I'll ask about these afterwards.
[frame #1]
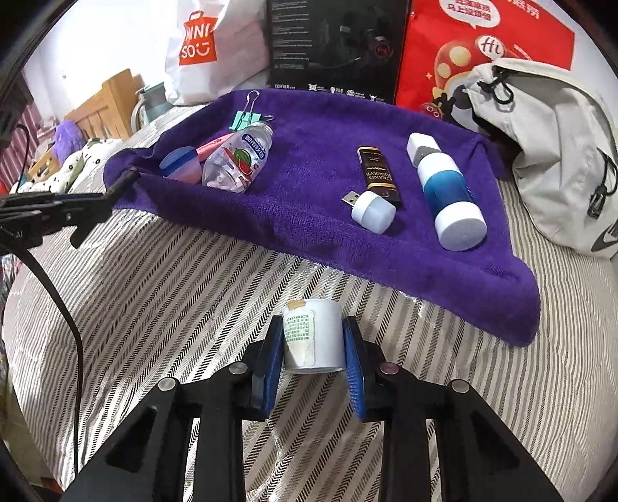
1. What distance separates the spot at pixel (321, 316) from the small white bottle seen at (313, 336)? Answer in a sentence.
It's about 0.4 inches.
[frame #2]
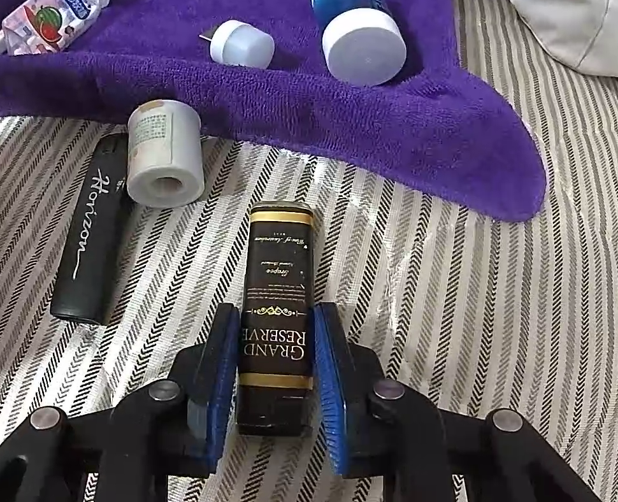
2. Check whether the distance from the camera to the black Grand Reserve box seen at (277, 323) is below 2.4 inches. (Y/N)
N
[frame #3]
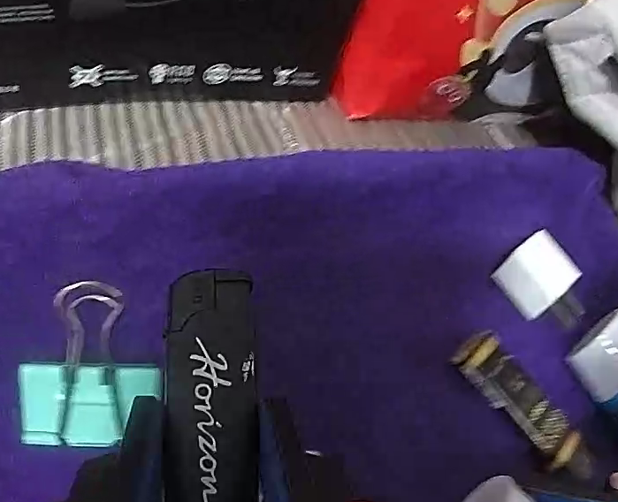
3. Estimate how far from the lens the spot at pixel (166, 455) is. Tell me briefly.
Depth: 4.3 inches.
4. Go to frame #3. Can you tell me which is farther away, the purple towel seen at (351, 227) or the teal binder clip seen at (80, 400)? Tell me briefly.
The purple towel, by depth.
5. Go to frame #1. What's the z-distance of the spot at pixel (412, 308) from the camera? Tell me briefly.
Roughly 5.2 inches.
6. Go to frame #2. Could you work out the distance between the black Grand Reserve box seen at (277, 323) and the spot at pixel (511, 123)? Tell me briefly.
Close to 4.3 inches.
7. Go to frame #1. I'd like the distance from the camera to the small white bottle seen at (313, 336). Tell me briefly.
Depth: 3.9 inches.
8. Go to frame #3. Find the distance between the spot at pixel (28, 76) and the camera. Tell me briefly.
Roughly 8.4 inches from the viewpoint.
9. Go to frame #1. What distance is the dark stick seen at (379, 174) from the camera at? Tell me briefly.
Close to 6.9 inches.
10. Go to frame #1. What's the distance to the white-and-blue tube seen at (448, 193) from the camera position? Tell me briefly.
About 5.3 inches from the camera.
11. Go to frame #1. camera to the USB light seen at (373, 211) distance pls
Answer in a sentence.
The USB light seen at (373, 211) sits about 5.6 inches away.
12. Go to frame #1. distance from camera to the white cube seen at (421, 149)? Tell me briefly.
Roughly 7.2 inches.
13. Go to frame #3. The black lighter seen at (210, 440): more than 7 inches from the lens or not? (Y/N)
N
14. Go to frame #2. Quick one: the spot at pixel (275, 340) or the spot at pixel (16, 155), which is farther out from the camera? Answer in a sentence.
The spot at pixel (16, 155) is more distant.
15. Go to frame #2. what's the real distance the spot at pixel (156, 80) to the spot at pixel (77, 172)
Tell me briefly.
~2.3 inches
